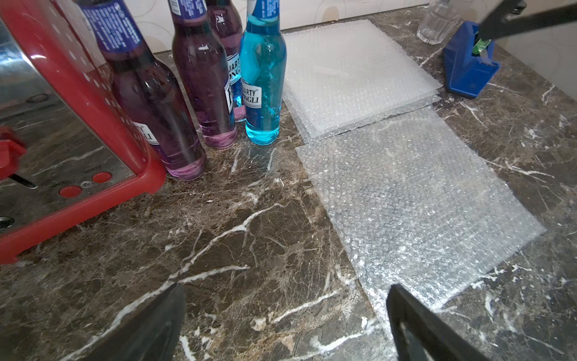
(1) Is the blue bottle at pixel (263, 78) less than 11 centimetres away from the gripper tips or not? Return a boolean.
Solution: false
